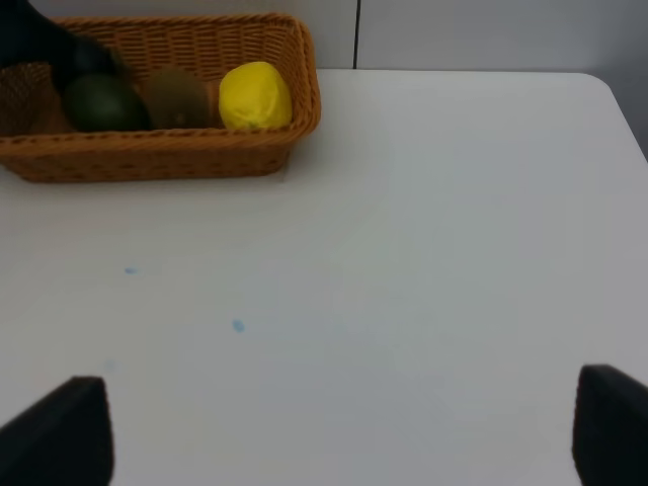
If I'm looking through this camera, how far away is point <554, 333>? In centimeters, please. 40.1 centimeters.
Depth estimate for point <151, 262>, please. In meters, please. 0.435 meters.
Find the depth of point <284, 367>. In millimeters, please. 381 millimeters.
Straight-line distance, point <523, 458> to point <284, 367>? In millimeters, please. 148 millimeters.
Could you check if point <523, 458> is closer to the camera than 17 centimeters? No.
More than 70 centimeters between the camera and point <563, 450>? No.
